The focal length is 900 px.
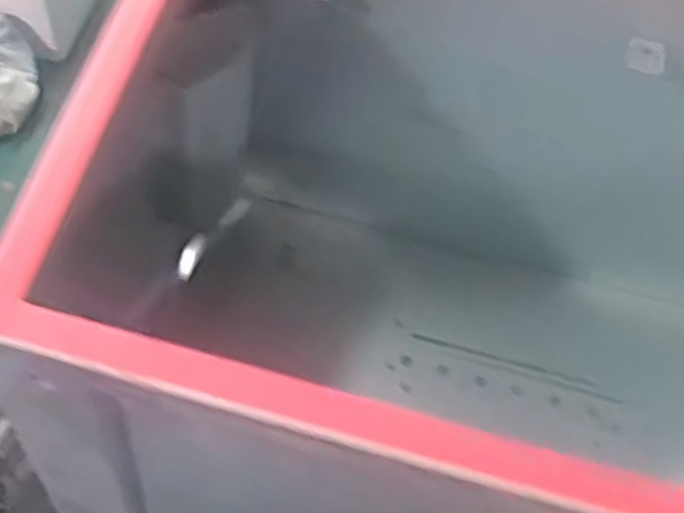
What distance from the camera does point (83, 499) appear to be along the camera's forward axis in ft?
1.651

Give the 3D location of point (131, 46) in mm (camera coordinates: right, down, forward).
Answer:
(-98, -97, 406)

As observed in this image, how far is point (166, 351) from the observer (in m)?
0.345

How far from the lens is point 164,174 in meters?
0.549

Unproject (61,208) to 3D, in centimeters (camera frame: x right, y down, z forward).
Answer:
(-11.7, -2.0, 36.3)

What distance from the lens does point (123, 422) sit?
1.278ft

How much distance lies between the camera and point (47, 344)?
0.339m

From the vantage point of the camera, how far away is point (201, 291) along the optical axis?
2.335 ft

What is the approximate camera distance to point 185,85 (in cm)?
53.1

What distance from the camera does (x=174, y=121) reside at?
53.6 centimetres

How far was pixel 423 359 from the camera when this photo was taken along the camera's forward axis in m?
0.687

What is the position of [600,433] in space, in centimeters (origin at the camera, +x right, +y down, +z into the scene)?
(18.3, 12.7, 67.5)
